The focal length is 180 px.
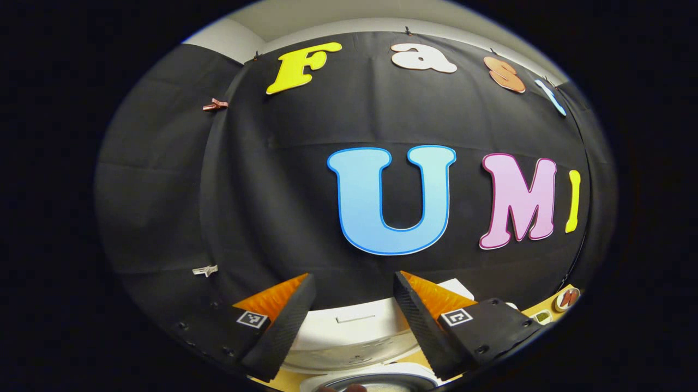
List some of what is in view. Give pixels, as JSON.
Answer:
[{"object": "raised lid", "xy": [354, 326]}]

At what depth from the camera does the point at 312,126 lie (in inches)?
17.52

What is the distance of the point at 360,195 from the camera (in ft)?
1.367

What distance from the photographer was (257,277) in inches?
19.11

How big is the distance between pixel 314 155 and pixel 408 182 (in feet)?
0.822

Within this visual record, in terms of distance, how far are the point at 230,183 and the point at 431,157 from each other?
617 millimetres

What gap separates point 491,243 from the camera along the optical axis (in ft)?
1.114

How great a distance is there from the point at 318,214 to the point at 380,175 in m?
0.192

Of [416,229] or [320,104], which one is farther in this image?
[320,104]

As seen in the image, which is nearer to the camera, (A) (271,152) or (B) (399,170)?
(B) (399,170)

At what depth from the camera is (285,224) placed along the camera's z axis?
17.99 inches

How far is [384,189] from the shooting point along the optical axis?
40.6 centimetres

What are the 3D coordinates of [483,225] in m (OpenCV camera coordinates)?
(0.344, 0.076, 0.349)

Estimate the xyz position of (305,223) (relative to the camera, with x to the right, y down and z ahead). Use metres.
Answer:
(-0.119, 0.074, 0.448)

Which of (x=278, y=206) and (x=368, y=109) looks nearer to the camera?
(x=368, y=109)

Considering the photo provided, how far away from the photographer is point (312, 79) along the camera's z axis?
1.462 ft

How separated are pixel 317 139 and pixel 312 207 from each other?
0.209 metres

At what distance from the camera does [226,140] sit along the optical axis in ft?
1.635
